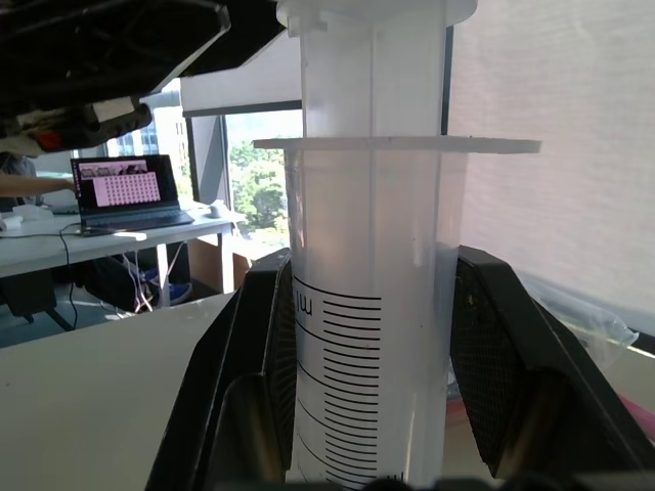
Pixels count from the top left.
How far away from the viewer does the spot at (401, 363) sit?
0.082 meters
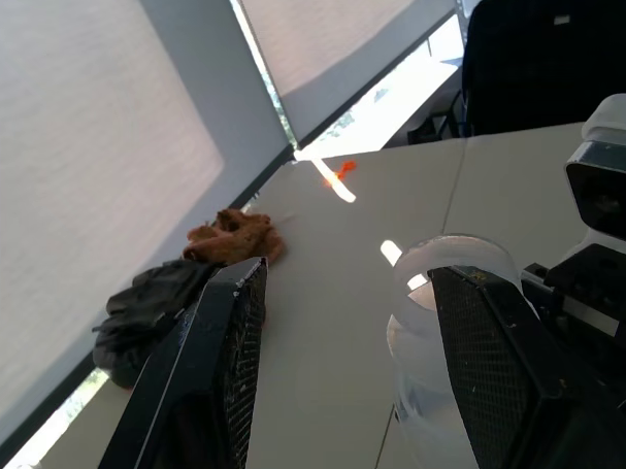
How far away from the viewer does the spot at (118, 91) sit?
0.760 meters
